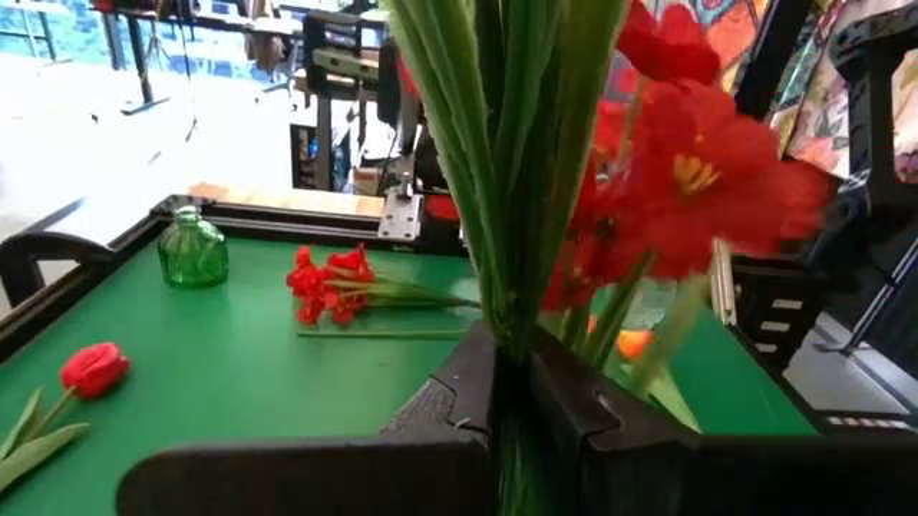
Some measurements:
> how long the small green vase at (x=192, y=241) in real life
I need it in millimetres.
Approximately 87 mm
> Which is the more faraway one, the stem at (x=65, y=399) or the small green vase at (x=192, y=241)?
The small green vase
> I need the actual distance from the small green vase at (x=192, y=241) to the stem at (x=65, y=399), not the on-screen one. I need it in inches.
Approximately 7.5 in
